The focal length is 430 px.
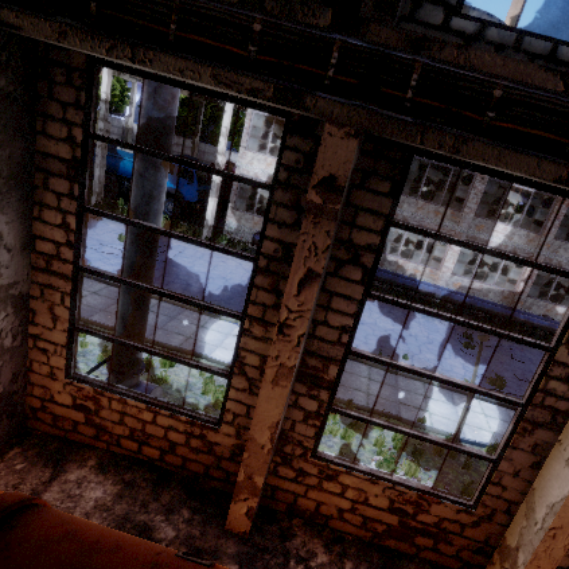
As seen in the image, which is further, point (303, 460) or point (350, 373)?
point (350, 373)

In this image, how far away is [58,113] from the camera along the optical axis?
6526 millimetres

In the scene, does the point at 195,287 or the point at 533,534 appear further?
the point at 195,287

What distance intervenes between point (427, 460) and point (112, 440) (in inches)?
297

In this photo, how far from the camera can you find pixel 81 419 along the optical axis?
7.93 metres

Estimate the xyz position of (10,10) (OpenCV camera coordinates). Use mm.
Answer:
(-3127, -3130, 5405)

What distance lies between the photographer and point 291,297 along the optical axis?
5.62 meters

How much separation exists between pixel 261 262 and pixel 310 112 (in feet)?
7.66

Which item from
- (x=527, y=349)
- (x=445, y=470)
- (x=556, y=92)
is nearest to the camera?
(x=556, y=92)

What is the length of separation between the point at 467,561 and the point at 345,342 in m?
4.58

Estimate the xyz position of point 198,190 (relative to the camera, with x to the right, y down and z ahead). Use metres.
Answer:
(-5.30, -5.81, 27.93)

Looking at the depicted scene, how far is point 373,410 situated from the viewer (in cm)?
1216

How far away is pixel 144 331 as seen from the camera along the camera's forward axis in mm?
8674

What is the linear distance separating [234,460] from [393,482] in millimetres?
2764

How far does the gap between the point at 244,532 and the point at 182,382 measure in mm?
5361

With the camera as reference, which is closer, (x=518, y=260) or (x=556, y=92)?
(x=556, y=92)

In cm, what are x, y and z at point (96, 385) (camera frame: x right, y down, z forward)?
(-326, 179, 770)

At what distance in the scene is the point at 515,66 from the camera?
14.1 ft

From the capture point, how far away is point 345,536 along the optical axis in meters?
7.37

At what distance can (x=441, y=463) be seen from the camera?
1067 cm

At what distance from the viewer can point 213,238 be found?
2576 cm

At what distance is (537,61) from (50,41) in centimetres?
569

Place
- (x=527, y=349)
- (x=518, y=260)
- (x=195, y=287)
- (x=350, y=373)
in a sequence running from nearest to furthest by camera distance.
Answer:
(x=518, y=260) → (x=350, y=373) → (x=195, y=287) → (x=527, y=349)
